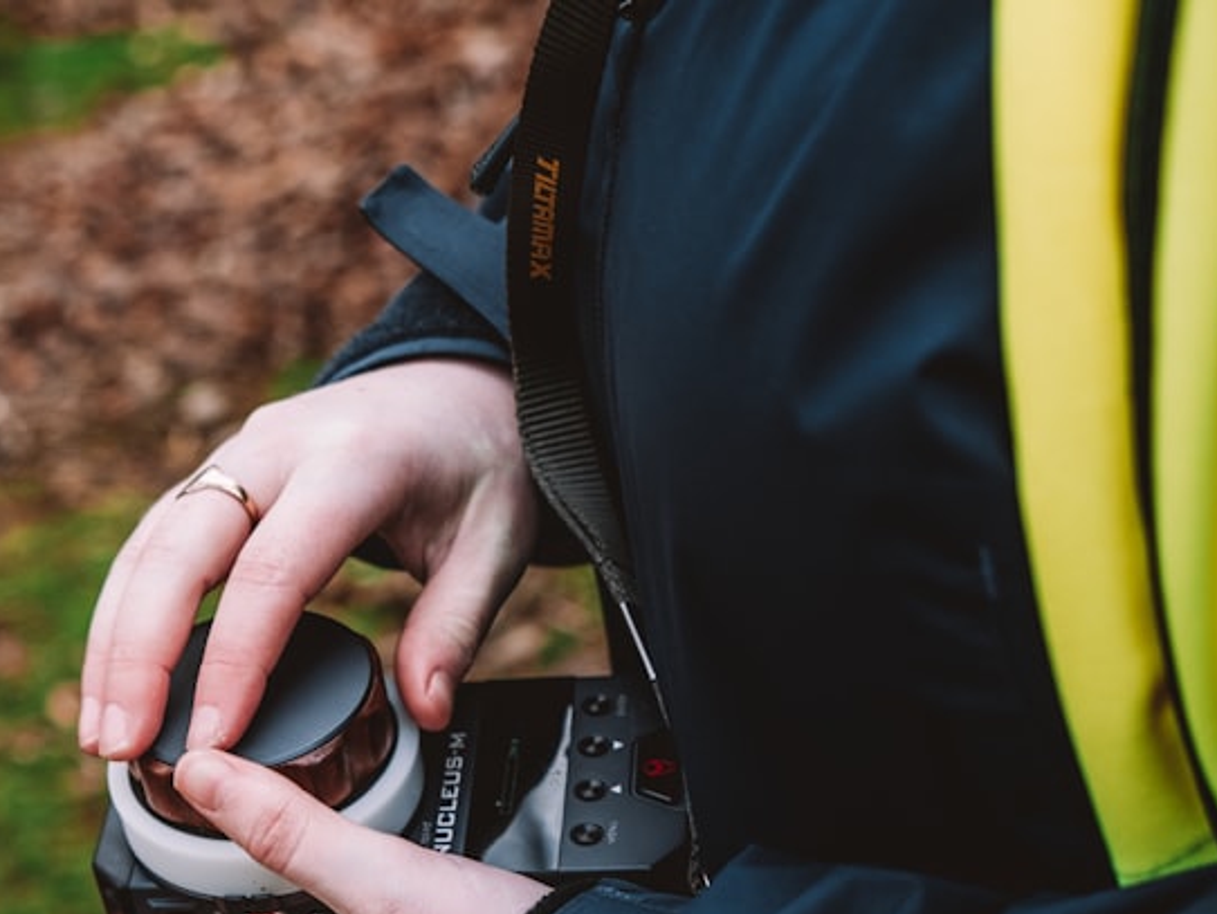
<question>Compare the depth of the point at 1076,266 and the focus knob at 288,724. Which is farther?</question>
<answer>focus knob at 288,724</answer>
<question>Which of these is closer to the viewer: the point at 555,737 or the point at 751,457?</question>
<answer>point at 751,457</answer>
<question>From the point at 555,737, how far is the focus knob at 288,724? Use cm. Just the number.</question>
<answer>8.6</answer>
<question>Estimate the camera's range to the point at 400,492. Use cm. Just the number.</question>
<answer>77.5</answer>
<question>I'd like to know the distance between the point at 1076,266 and the point at 400,492. Use cm. Just the number.</question>
<answer>29.3</answer>
